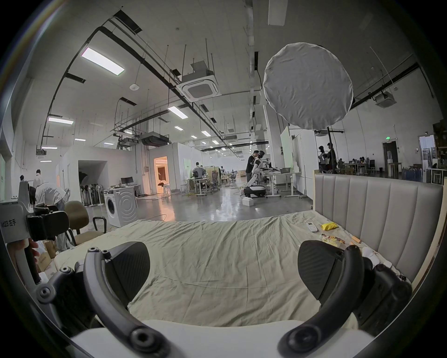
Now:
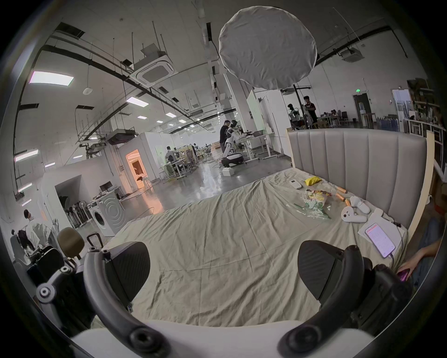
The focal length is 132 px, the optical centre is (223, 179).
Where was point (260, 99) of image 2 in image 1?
[293, 136]
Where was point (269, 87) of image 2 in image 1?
[304, 126]
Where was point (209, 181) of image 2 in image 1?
[227, 207]
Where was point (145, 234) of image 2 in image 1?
[150, 236]
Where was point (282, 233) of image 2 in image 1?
[287, 272]
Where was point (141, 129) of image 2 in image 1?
[175, 139]
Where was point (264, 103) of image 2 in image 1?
[297, 141]
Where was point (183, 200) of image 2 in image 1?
[197, 217]
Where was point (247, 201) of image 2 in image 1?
[260, 233]
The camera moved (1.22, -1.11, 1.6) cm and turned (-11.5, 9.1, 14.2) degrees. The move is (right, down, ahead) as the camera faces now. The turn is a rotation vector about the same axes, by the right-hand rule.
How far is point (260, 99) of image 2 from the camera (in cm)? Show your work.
In image 1: (293, 136)
Lens distortion: too large to triangulate
Depth by eye ≈ 364.3 cm
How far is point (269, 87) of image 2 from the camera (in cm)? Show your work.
In image 1: (304, 126)
Lens distortion: too large to triangulate
Depth by eye ≈ 103.9 cm
